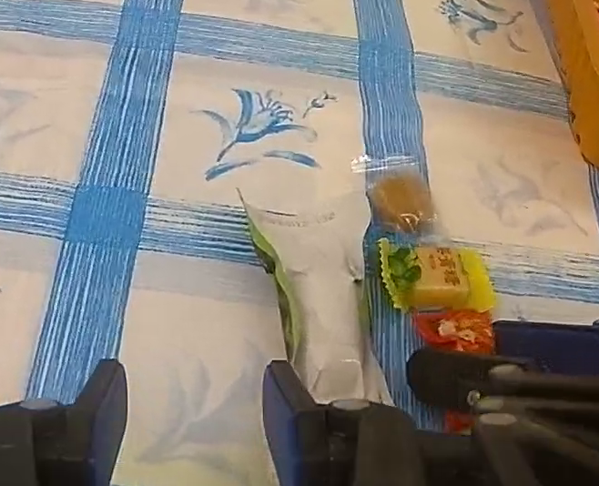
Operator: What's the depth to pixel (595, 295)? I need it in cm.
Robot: 28 centimetres.
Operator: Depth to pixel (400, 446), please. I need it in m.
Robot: 0.09 metres.
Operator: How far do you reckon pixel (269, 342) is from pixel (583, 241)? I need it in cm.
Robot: 16 centimetres.
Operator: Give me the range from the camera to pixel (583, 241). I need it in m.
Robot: 0.29 metres.
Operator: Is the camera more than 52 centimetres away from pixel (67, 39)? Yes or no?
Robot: No.
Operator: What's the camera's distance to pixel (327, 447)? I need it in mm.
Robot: 103 millimetres.
